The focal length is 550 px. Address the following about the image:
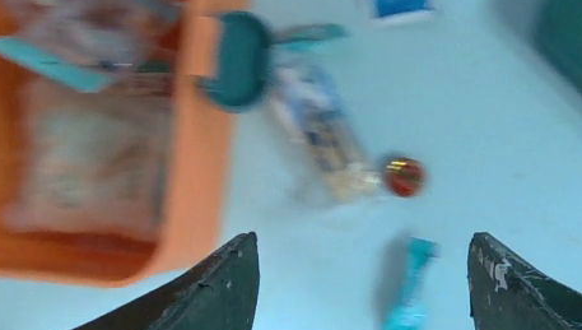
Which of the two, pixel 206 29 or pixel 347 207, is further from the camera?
pixel 347 207

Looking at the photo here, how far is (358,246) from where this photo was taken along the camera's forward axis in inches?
13.99

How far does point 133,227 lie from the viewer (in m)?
0.344

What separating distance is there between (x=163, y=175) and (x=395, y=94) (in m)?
0.159

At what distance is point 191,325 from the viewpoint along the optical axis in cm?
9.4

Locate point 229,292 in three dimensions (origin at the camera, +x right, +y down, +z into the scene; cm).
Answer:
(-1.2, 2.7, 11.6)

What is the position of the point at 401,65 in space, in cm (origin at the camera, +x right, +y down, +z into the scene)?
(7.7, -6.8, 37.1)

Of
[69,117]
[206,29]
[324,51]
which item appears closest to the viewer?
[206,29]

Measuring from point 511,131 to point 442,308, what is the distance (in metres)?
0.128

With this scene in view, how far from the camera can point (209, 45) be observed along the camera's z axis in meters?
0.252

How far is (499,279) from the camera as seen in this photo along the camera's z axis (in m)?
0.106

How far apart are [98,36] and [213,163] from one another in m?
0.110

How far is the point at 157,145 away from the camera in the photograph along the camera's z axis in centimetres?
35.0

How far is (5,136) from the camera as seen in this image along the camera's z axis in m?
0.371

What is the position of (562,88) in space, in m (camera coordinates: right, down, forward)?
(0.188, -0.053, 0.359)

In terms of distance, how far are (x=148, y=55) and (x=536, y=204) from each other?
0.268 metres

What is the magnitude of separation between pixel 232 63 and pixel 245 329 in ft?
0.531

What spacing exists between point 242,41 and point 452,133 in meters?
0.165

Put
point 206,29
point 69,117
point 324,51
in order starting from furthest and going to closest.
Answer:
point 324,51
point 69,117
point 206,29

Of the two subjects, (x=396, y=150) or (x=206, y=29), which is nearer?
(x=206, y=29)

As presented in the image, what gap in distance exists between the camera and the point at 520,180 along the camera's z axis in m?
0.353

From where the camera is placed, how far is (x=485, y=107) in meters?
0.362
